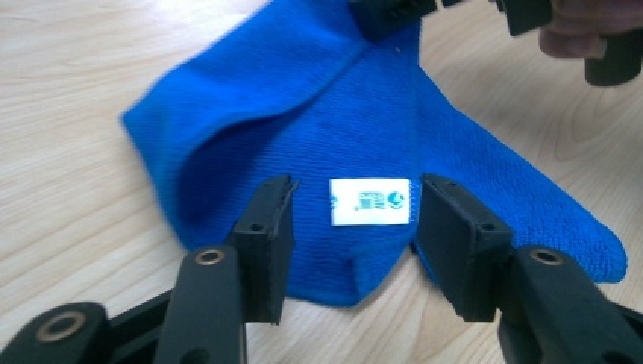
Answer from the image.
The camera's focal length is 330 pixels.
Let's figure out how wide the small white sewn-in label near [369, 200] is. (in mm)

Best guess: 19 mm.

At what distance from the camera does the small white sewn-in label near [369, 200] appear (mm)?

141 mm, roughly.

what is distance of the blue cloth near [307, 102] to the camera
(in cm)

Looks like 16.1 cm.

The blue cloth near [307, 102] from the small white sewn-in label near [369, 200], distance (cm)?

They're about 5.8 cm apart.

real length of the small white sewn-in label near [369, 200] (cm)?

Estimated 3.5 cm.

